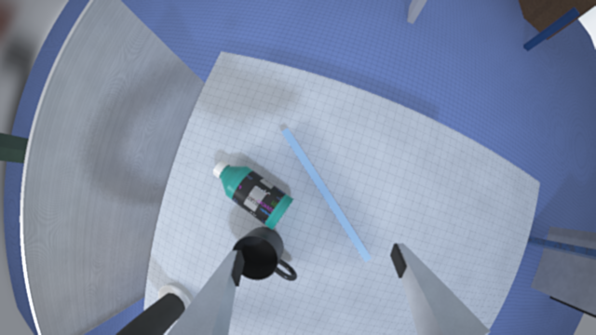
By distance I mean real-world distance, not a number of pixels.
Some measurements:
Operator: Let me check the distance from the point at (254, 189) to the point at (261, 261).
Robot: ~0.14 m.
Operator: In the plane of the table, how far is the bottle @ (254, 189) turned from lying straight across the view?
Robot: ~34 degrees.
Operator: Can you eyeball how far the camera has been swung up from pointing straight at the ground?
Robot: ~5 degrees.
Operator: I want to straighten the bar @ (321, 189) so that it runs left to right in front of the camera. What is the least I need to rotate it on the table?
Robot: ~57 degrees.
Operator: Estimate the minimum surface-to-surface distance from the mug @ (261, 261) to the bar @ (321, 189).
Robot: ~0.10 m.
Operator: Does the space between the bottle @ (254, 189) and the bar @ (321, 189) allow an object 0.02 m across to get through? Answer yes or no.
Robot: Yes.
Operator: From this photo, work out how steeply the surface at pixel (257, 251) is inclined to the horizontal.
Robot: ~0 degrees.
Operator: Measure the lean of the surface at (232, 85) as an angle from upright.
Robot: ~90 degrees.
